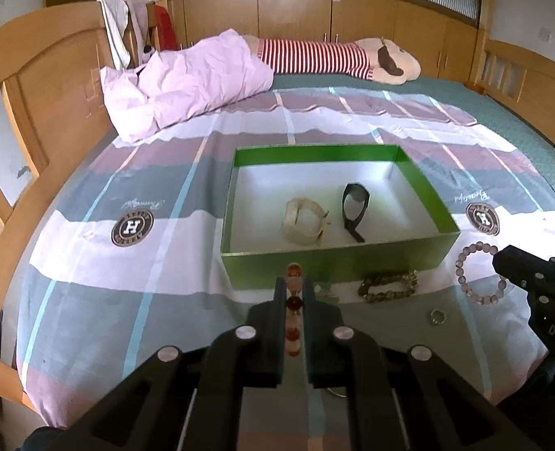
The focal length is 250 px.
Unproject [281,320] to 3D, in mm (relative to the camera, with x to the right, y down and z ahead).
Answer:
(1, 36, 90)

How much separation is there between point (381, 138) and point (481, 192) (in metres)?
0.258

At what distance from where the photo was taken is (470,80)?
1132 millimetres

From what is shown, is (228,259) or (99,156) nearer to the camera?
(228,259)

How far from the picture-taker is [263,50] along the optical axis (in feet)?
2.979

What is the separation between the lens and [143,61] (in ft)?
2.282

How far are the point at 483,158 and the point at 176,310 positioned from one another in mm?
748

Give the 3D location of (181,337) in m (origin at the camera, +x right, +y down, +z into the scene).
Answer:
(-0.107, 0.123, 0.245)

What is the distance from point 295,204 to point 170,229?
0.191m

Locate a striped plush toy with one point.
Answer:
(333, 57)

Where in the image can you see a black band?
(354,210)

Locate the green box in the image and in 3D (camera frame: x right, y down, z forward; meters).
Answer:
[333,265], at (0.059, 0.043, 0.259)

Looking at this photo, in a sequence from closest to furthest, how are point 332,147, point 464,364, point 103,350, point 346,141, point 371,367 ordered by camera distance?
1. point 371,367
2. point 464,364
3. point 103,350
4. point 332,147
5. point 346,141

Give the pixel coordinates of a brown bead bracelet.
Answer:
[389,287]

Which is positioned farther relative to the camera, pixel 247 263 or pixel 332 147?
pixel 332 147

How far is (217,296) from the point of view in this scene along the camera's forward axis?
0.272 metres

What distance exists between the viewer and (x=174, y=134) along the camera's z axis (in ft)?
1.904

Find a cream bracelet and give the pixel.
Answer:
(305,226)

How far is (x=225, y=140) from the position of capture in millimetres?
539

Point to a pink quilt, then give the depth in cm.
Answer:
(186,79), 59.9 cm

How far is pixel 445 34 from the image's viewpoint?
95.1cm

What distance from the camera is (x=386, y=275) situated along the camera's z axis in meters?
0.285

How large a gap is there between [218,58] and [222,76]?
3.58 inches
